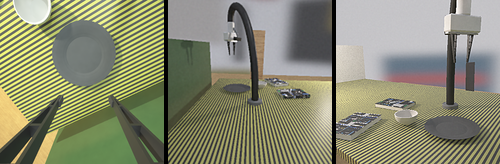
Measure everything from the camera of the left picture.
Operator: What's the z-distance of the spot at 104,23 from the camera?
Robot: The spot at 104,23 is at a depth of 33.4 cm.
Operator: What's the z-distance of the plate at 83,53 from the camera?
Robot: The plate at 83,53 is at a depth of 36.1 cm.
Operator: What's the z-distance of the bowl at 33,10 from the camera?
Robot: The bowl at 33,10 is at a depth of 33.8 cm.
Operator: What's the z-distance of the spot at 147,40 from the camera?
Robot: The spot at 147,40 is at a depth of 33.6 cm.
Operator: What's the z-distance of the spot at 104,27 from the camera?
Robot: The spot at 104,27 is at a depth of 33.7 cm.
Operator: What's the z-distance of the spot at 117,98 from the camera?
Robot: The spot at 117,98 is at a depth of 40.2 cm.
